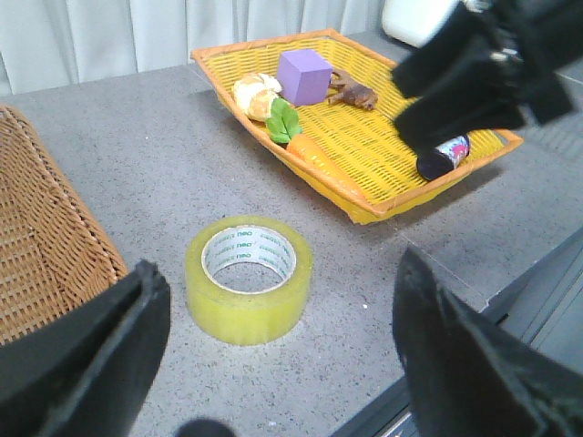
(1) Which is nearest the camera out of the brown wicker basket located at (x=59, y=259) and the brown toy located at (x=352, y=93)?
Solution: brown wicker basket
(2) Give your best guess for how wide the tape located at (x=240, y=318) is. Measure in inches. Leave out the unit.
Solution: 4.0
